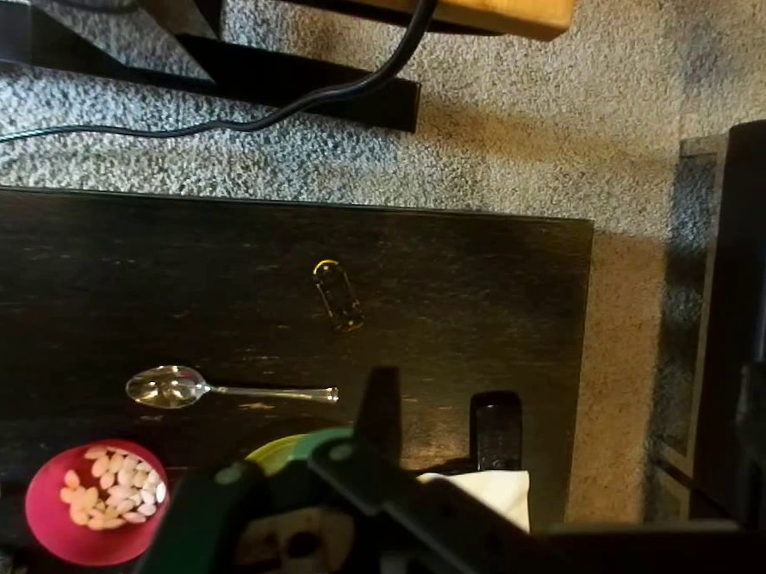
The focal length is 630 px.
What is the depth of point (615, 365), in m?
1.177
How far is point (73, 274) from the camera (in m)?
0.583
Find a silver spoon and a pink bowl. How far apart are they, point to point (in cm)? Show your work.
Silver spoon: at (269, 392), depth ≈ 64.0 cm
Pink bowl: at (84, 546), depth ≈ 61.1 cm
Gap across the image ≈ 22.4 cm
Depth gap = 64.0 − 61.1 = 2.9 cm
Distance = √(gap across the image² + depth gap²) = √(22.4² + 2.9²) = 22.6 cm
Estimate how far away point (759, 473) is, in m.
0.899
